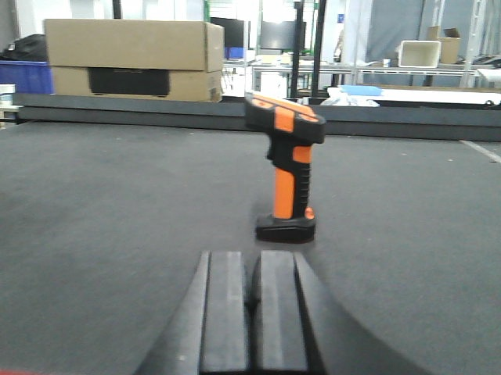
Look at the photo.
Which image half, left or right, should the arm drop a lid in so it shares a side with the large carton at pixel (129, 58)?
left
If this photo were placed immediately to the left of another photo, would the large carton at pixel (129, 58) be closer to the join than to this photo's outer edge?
no
